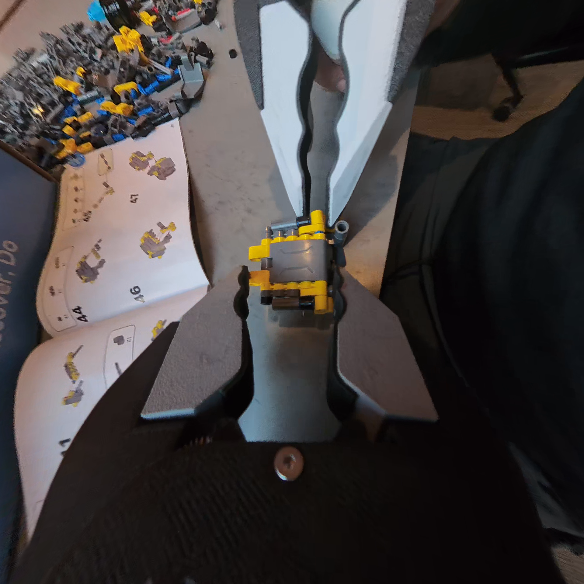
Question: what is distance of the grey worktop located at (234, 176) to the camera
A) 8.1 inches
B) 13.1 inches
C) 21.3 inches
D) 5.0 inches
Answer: A)

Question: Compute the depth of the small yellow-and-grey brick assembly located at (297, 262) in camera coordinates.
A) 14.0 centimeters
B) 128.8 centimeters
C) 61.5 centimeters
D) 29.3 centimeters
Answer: A)

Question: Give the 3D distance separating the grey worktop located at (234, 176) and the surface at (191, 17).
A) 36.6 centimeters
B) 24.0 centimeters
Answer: B)

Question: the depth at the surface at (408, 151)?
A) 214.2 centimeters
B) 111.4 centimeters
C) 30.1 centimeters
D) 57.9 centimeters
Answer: C)

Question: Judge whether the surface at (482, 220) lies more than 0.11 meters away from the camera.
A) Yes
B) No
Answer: A)

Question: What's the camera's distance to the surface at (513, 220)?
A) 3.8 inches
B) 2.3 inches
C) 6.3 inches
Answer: C)

